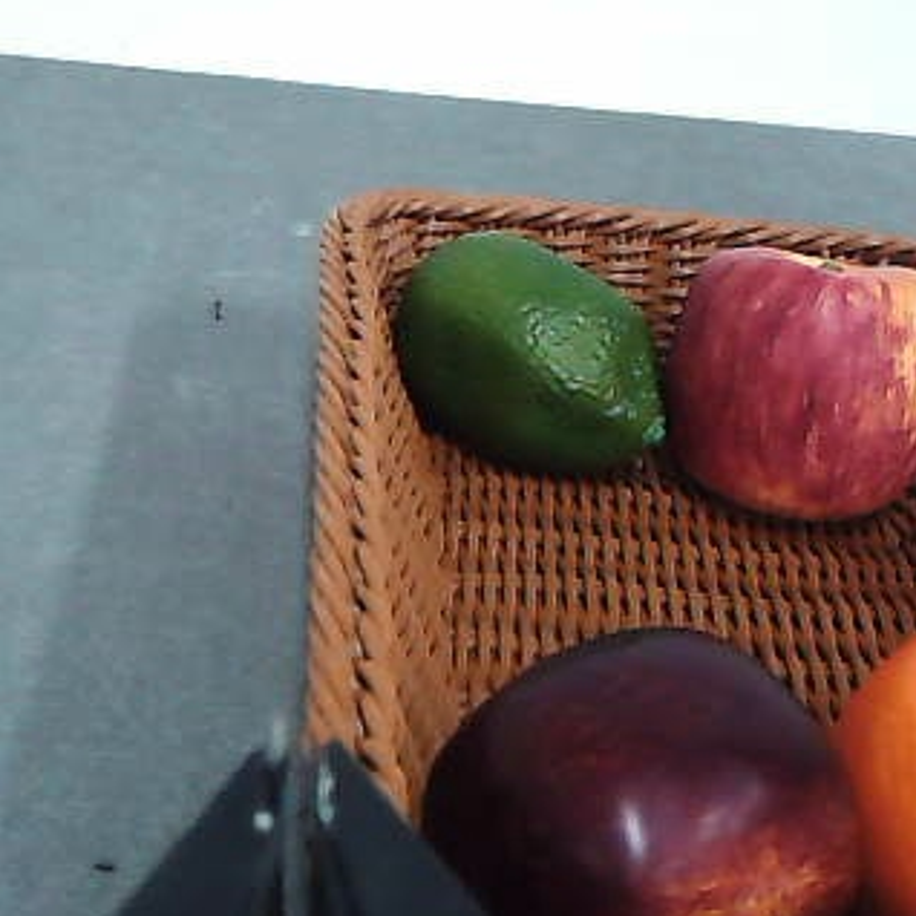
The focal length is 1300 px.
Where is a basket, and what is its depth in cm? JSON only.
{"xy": [462, 566], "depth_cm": 33.3}
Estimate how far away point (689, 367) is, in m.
0.347
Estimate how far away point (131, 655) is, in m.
0.310
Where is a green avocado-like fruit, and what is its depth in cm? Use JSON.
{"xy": [525, 355], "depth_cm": 34.6}
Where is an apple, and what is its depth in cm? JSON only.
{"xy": [807, 370], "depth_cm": 32.4}
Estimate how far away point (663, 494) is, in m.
0.369
